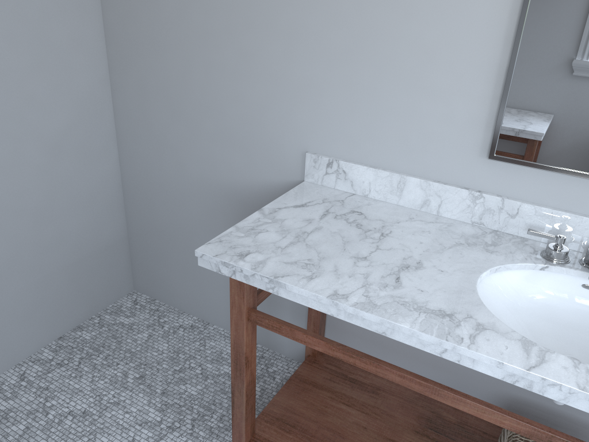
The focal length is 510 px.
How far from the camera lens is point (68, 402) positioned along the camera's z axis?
6.63 ft

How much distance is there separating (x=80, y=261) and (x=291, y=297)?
4.74 feet

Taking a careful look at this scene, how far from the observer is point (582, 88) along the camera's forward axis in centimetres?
133

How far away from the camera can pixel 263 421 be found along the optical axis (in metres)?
1.77

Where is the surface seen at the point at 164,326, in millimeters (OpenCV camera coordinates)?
(-627, 507, 2465)

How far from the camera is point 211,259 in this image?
54.3 inches

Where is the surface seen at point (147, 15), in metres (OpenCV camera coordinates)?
(-0.57, -0.80, 1.99)

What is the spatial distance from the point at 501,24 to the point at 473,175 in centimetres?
44

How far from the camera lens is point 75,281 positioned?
2.36 metres

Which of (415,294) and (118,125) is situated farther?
(118,125)

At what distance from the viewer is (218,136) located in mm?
2036

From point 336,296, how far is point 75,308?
164 cm

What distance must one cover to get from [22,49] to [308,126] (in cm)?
108

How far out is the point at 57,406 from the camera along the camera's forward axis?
2.00 meters

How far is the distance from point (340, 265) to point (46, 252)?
1437 millimetres

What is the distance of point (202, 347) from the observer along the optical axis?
92.2 inches

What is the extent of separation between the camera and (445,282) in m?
1.31

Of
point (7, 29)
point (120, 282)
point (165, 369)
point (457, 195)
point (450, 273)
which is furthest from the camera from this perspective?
point (120, 282)

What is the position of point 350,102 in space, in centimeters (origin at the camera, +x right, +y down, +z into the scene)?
(19, -39, 170)

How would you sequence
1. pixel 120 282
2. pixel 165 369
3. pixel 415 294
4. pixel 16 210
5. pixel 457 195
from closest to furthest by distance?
pixel 415 294, pixel 457 195, pixel 16 210, pixel 165 369, pixel 120 282

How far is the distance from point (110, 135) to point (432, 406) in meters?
1.77

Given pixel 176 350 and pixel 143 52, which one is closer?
pixel 143 52

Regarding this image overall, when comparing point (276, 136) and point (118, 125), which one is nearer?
point (276, 136)
